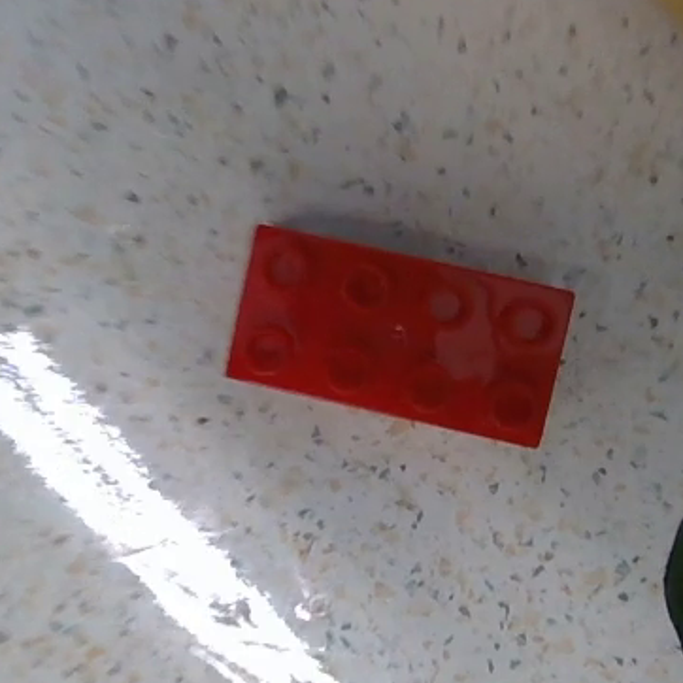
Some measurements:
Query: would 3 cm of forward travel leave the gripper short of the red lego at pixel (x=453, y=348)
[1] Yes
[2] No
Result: 1
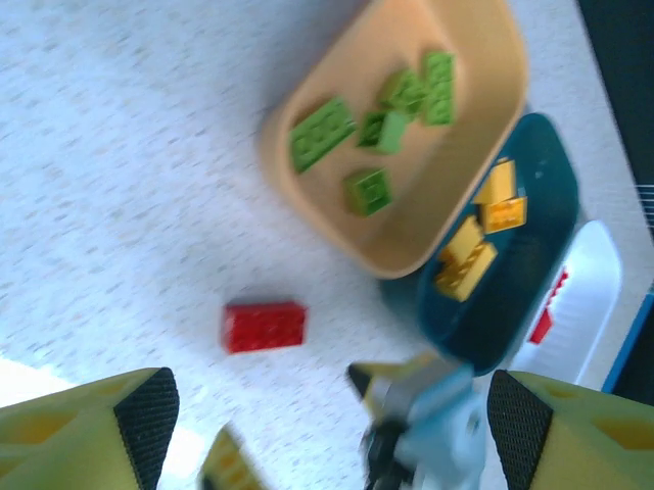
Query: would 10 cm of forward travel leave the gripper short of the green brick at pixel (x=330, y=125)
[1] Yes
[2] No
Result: 1
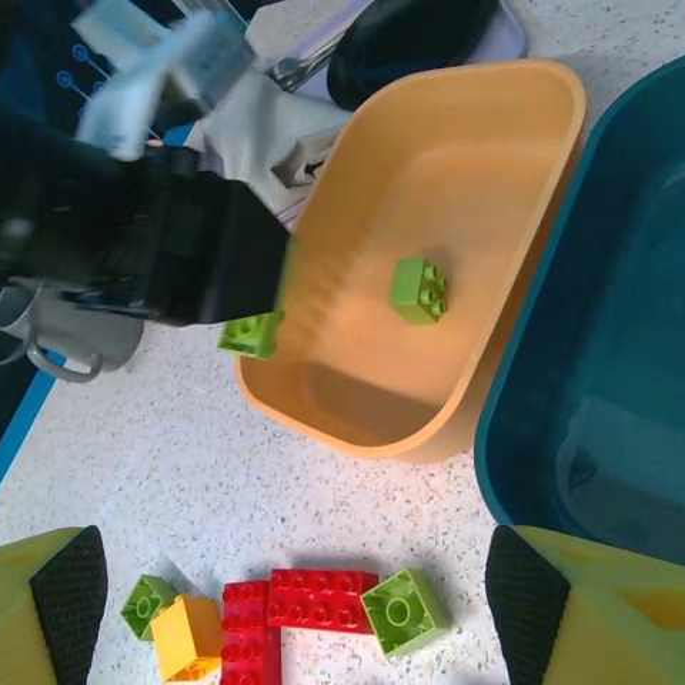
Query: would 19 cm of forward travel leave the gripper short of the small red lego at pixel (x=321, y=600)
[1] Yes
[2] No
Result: 2
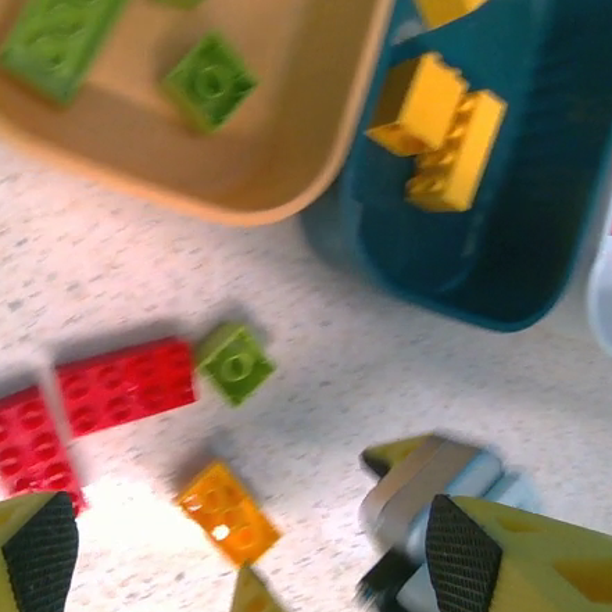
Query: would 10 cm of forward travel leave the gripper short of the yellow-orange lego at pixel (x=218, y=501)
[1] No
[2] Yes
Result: 2
